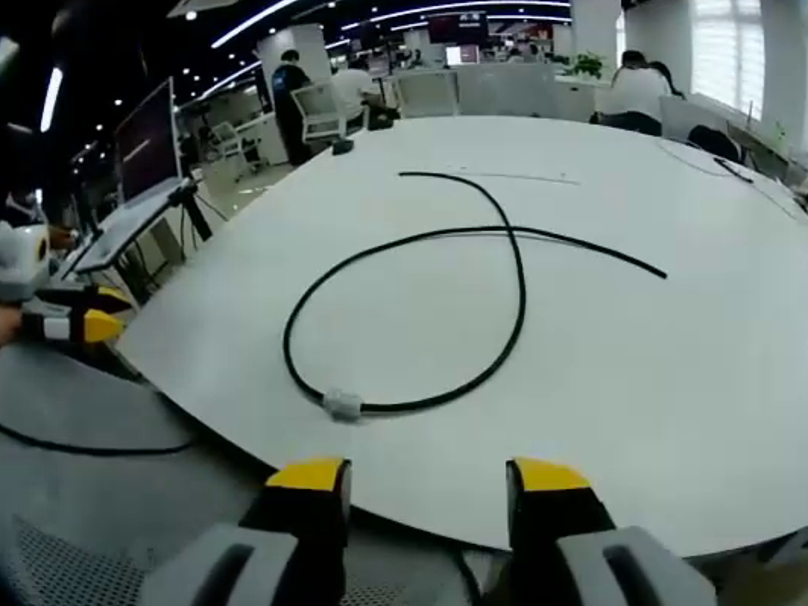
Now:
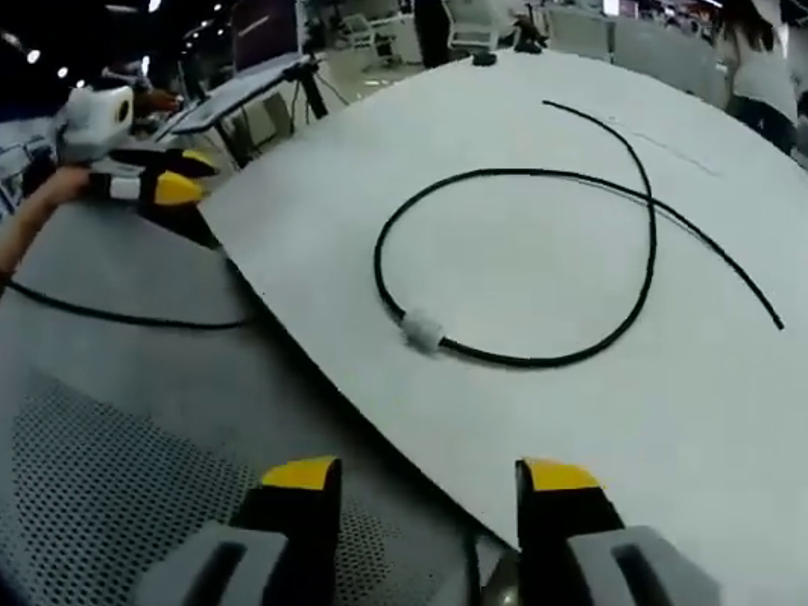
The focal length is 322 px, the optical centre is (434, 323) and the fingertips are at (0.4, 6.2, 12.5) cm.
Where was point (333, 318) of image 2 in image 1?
[264, 417]
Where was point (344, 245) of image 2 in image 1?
[254, 351]
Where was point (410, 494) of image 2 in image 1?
[387, 542]
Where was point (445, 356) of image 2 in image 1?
[369, 419]
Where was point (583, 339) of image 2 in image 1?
[479, 363]
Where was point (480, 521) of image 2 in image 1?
[460, 541]
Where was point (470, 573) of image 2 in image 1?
[466, 586]
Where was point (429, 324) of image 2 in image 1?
[347, 397]
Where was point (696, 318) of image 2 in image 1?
[577, 308]
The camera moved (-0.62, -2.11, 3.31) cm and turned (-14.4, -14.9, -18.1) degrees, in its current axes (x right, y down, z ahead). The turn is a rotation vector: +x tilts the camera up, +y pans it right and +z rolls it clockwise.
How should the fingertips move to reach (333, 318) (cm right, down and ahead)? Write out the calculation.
Same point in image 1: (264, 417)
Lens distortion: too large to triangulate
Estimated depth ≈ 26.9 cm
Right of the camera ≈ -8.7 cm
Down from the camera ≈ -0.4 cm
Offset = (right, down, depth) - fingertips = (-8.7, -0.4, 26.9) - (0.4, 6.2, 12.5) = (-9.1, -6.6, 14.4) cm
Between the fingers? no
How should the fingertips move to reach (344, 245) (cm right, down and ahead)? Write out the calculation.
Same point in image 1: (254, 351)
Lens distortion: too large to triangulate
Estimated depth ≈ 31.6 cm
Right of the camera ≈ -9.3 cm
Down from the camera ≈ -8.1 cm
Offset = (right, down, depth) - fingertips = (-9.3, -8.1, 31.6) - (0.4, 6.2, 12.5) = (-9.7, -14.3, 19.1) cm
Between the fingers? no
